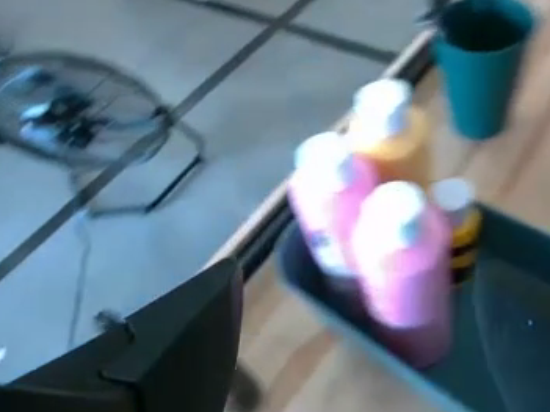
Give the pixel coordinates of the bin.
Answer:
(517, 257)

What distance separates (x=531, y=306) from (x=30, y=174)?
7.205 feet

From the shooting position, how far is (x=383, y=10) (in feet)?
6.92

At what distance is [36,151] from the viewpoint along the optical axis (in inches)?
64.30

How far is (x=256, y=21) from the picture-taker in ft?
7.61

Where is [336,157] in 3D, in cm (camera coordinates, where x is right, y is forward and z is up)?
(3.3, 26.9, 2.6)

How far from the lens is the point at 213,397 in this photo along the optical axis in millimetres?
87

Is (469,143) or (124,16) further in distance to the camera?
(124,16)

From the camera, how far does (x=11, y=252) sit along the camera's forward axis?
1796 millimetres

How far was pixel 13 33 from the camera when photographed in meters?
2.84

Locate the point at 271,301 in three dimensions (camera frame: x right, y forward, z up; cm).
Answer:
(-0.2, 41.8, -7.8)

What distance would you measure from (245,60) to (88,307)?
117.6 centimetres

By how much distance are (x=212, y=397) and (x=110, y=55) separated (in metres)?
2.59

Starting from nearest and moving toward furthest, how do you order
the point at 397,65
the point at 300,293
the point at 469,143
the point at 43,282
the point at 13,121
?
the point at 300,293, the point at 469,143, the point at 397,65, the point at 13,121, the point at 43,282

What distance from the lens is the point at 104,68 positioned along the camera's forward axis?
4.656ft

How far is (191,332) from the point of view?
7.6 centimetres

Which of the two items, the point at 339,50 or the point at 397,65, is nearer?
the point at 397,65
